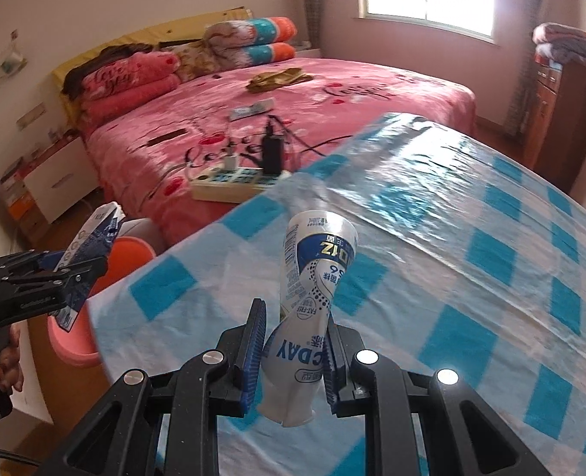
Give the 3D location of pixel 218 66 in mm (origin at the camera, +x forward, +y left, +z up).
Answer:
(1650, 562, 1302)

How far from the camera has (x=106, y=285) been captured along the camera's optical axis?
38.0cm

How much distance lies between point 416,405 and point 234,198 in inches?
16.14

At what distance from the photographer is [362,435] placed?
0.407ft

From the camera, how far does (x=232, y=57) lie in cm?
162.0

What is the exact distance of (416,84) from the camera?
1047 millimetres

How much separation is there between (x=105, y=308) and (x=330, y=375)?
217 millimetres

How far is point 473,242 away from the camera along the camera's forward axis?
0.22m

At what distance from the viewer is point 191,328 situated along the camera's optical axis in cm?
18.0

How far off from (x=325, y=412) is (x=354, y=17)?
3.19 m

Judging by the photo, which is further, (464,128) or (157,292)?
(464,128)

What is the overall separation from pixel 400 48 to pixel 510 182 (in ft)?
8.59

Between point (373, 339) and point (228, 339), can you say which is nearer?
point (228, 339)

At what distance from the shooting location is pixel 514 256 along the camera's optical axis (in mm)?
203

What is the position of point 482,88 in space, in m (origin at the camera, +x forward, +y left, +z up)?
(1.696, -1.758, 1.394)

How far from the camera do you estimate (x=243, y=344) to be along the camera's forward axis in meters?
0.08

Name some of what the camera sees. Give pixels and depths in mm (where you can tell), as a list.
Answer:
- carton (94, 240): 191 mm
- bin (73, 343)
- crushed white-and-blue plastic bottle (314, 283): 98 mm

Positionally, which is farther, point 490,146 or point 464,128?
point 490,146
